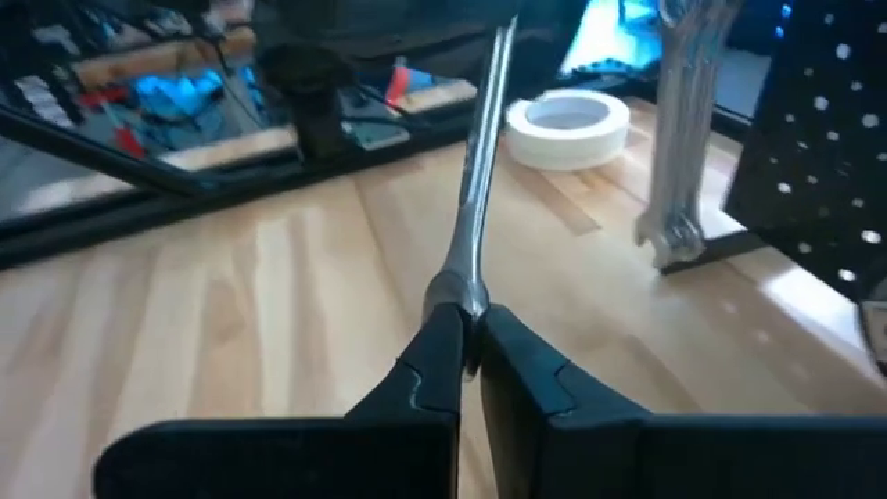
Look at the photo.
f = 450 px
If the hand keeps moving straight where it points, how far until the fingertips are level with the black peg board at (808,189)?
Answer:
roughly 5.8 inches
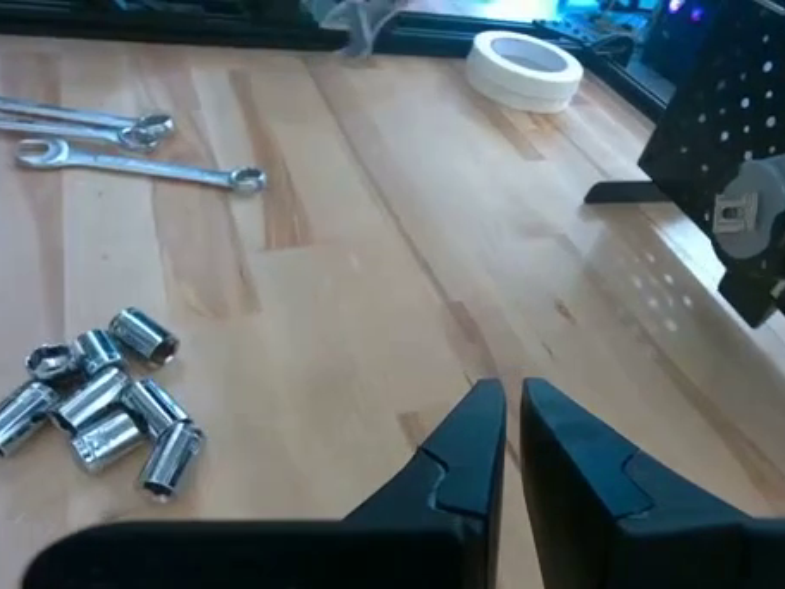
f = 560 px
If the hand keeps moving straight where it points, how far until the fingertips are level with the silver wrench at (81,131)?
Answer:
roughly 11.0 inches
